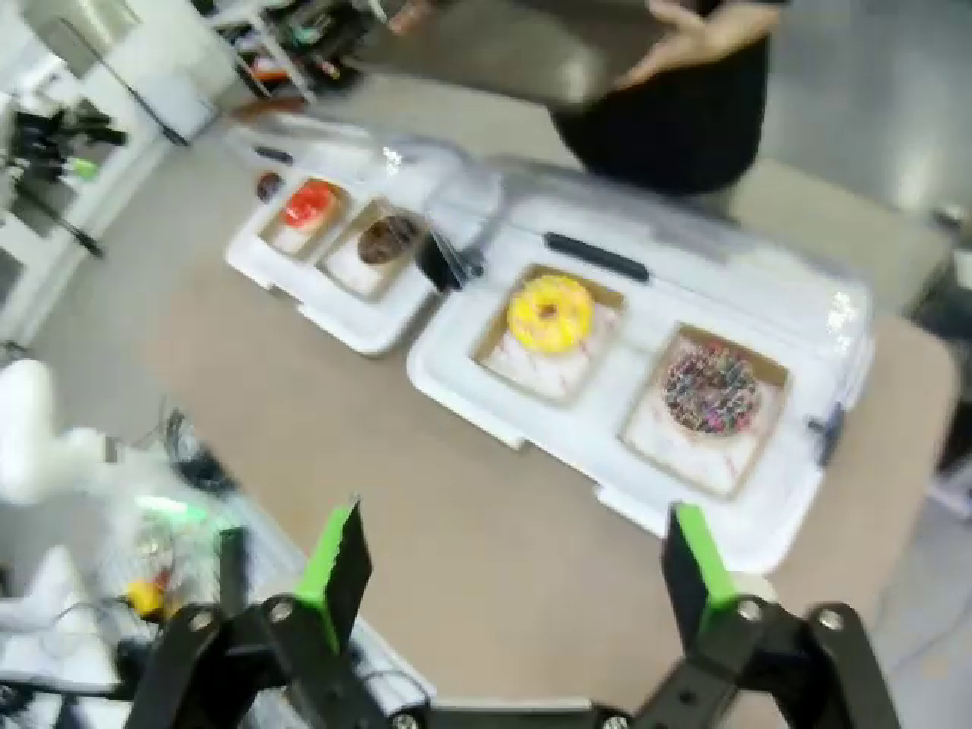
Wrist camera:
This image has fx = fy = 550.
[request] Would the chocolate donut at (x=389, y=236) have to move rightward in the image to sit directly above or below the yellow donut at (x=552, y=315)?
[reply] yes
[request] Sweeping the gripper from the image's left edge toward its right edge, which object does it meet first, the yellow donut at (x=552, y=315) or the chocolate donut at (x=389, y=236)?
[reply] the chocolate donut
